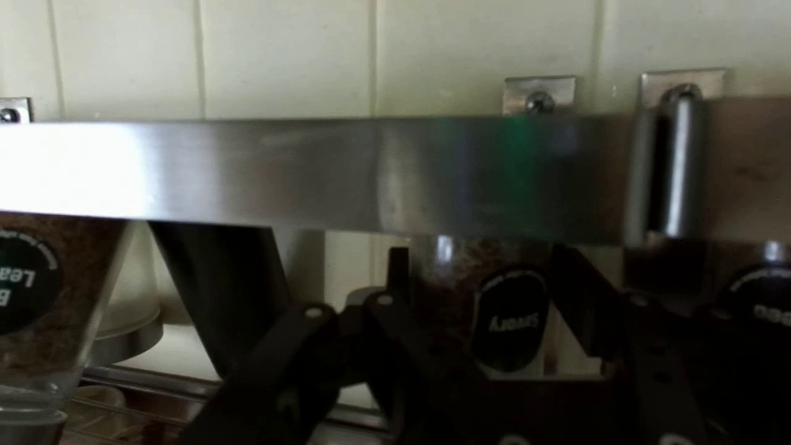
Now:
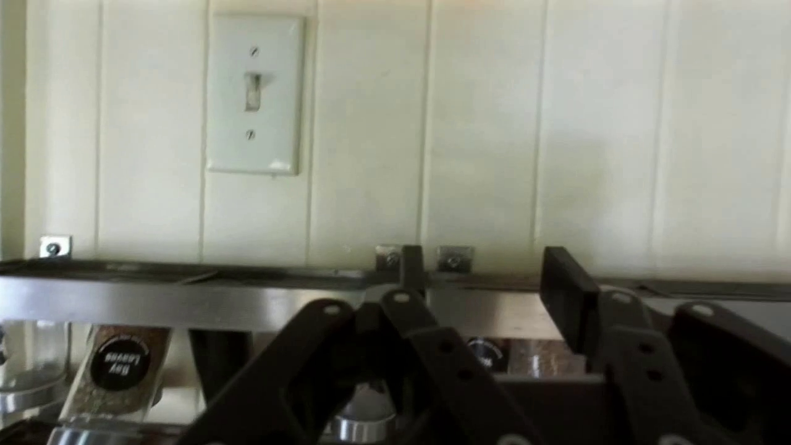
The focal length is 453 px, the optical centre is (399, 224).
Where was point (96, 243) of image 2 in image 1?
[62, 106]
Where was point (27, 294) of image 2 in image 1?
out of view
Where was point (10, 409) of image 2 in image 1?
out of view
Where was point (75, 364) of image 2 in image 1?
hidden
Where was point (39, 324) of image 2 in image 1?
out of view
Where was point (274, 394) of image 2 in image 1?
on the gripper
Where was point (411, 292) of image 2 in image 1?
on the gripper
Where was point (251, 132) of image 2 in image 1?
out of view
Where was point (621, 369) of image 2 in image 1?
on the gripper
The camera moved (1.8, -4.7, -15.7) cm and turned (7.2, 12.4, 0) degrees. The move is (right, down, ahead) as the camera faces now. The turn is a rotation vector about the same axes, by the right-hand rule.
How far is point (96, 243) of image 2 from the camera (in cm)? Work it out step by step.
Match in image 1: (62, 106)
Lens distortion: small
Corrected for the turn = (62, 106) rotated by (-7.2, -12.4, 0) degrees = (-109, 146)
Disparity in x = -109 - 96 = -205 px
Pixels from centre = -109 - 399 = -508 px
Depth = (focal length × move right - pixels from centre × move ahead) / disparity = (453 × 1.8 - (-508) × (-15.7)) / (-205) = (815.4 - 7975.6) / (-205) = -7160.2 / (-205) = 34.9 cm
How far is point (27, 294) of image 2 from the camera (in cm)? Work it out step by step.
Match in image 1: out of view, so can't triangulate
Estimated depth ≈ 26.4 cm
